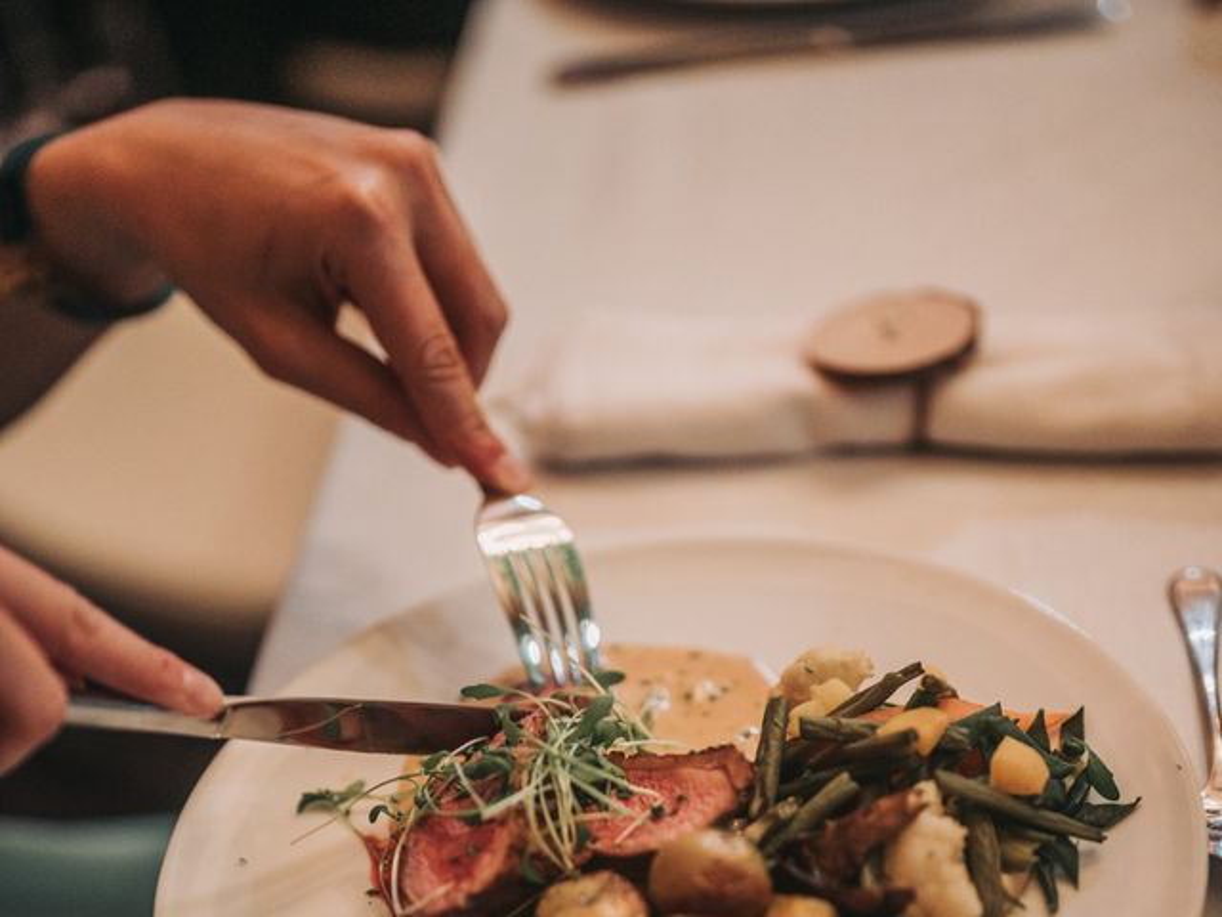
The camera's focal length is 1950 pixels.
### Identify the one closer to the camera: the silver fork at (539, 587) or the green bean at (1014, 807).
The green bean.

